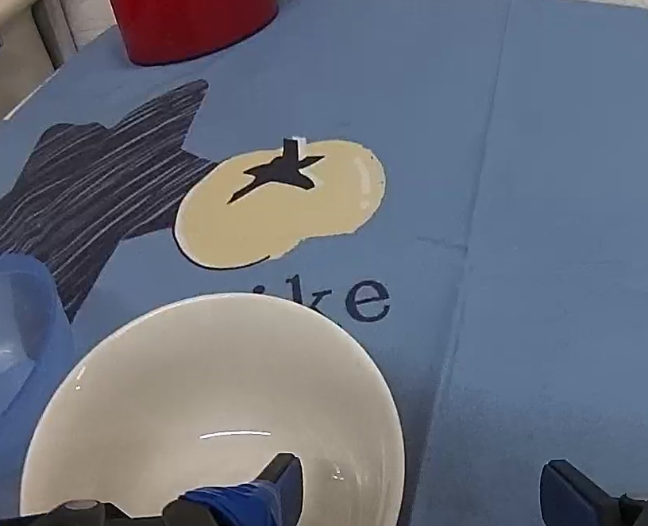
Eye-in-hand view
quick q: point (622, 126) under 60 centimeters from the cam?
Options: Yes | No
Yes

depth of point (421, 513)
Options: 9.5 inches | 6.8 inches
6.8 inches

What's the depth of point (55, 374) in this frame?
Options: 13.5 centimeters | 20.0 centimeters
20.0 centimeters

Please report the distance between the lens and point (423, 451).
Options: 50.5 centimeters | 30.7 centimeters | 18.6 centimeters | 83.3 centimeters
18.6 centimeters

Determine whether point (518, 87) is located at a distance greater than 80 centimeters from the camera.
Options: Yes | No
No

